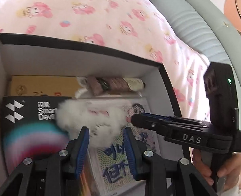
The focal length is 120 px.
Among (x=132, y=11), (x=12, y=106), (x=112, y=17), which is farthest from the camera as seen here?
(x=132, y=11)

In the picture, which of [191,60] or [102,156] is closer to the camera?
[102,156]

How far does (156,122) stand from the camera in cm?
14.3

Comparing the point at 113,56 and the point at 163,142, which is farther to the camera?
the point at 163,142

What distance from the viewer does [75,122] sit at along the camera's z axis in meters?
0.15

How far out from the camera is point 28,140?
104 millimetres

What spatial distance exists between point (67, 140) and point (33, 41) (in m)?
0.13

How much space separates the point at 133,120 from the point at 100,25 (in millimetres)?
286

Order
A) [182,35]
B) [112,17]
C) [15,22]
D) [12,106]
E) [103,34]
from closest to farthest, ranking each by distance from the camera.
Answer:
[12,106], [15,22], [103,34], [112,17], [182,35]

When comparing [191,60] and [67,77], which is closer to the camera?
[67,77]

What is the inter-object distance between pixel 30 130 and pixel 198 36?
0.94 m

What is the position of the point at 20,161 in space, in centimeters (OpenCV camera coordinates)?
(-11.0, 7.3, 8.8)

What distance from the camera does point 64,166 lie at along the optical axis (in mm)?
65

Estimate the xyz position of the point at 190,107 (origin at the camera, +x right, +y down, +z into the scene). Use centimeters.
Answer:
(25.1, 3.1, 38.6)

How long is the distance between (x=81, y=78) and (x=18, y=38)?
13.2 cm

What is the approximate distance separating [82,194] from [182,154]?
0.650ft

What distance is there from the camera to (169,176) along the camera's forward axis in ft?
0.22

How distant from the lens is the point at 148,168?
0.07m

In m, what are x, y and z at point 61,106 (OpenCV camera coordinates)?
(-0.077, 0.011, 0.147)

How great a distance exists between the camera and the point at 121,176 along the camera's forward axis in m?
0.17

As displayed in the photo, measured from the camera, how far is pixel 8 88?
0.12 metres

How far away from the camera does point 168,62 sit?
1.401 ft

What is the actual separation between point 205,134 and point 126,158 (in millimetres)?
136
